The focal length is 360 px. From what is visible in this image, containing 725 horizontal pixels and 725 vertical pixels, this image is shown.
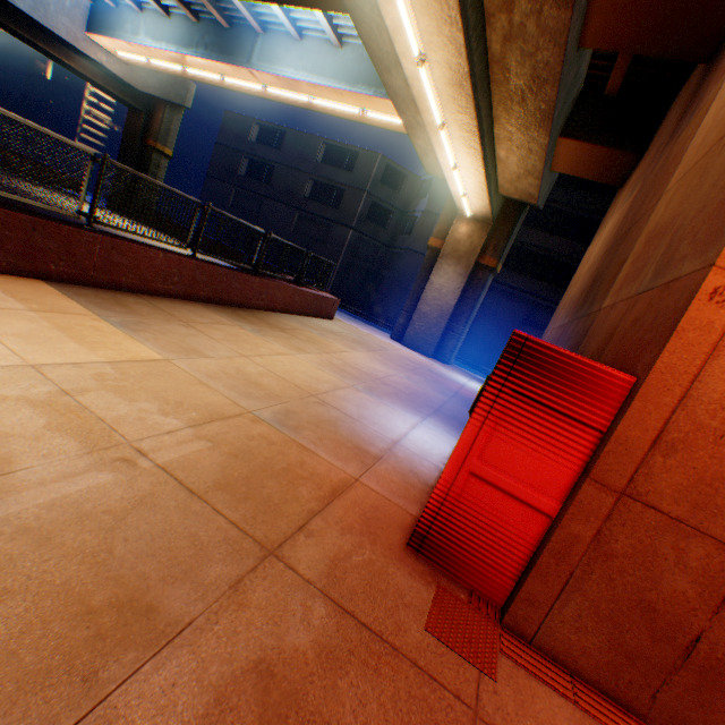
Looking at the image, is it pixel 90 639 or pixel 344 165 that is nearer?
pixel 90 639

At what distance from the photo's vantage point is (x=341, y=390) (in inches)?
260

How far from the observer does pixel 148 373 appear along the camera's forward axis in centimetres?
425

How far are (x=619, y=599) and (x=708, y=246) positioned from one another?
2.39 meters

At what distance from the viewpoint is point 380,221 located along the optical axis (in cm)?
3064

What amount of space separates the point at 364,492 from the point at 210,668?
2.11m

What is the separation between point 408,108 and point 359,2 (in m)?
3.36

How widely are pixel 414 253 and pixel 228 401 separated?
25.5m

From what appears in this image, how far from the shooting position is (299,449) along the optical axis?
3.98 m

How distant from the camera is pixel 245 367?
5.72m

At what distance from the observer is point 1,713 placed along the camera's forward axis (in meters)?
1.32

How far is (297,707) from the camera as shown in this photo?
5.56 feet

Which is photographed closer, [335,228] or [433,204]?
[433,204]

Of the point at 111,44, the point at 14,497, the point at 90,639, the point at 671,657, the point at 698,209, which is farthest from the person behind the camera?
the point at 111,44

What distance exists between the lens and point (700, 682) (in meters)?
2.26

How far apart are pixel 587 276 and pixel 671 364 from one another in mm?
6998

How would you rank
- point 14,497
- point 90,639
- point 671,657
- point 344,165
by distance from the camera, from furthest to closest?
point 344,165 → point 671,657 → point 14,497 → point 90,639

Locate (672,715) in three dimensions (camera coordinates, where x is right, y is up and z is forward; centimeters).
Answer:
(198, -226, 232)

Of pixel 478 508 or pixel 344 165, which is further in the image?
pixel 344 165

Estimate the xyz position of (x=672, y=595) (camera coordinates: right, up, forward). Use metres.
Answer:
(1.96, -1.47, 2.29)

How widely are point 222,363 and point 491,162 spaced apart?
989 centimetres

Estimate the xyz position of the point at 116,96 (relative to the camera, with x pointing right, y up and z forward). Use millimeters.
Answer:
(-14167, 15275, 20844)

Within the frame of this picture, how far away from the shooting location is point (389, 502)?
145 inches
